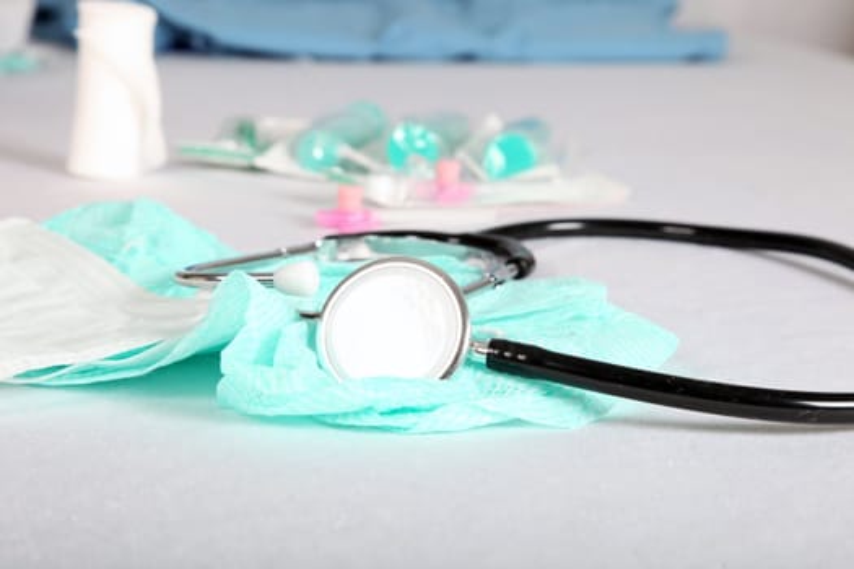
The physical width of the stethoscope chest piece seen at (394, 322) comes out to 0.044 m.
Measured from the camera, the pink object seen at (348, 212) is 0.859 m away.
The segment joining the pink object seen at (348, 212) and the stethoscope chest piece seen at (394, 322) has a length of 0.233 m.
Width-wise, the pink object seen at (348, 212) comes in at 0.024 m.
